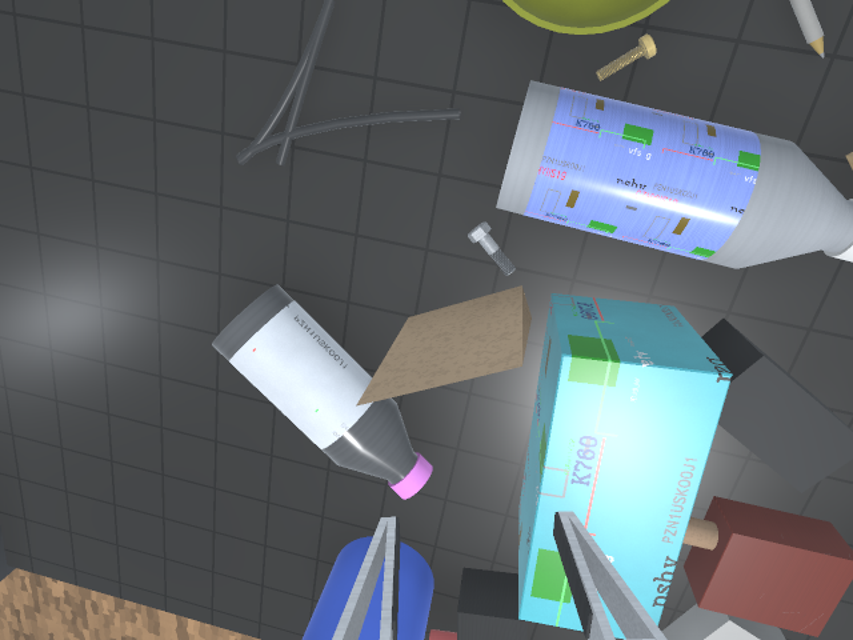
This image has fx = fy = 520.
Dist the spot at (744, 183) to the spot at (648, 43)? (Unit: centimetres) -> About 9.1 centimeters
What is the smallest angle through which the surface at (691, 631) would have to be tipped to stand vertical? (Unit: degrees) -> About 0 degrees
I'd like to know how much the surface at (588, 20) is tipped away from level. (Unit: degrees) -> About 55 degrees
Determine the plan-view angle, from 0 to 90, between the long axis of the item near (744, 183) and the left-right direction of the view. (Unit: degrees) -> About 13 degrees
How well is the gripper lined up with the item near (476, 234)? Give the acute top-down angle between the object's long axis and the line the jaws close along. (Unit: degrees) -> About 51 degrees
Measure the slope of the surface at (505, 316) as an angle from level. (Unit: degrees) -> About 90 degrees
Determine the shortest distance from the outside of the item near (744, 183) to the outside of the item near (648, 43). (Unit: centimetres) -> About 1.7 centimeters
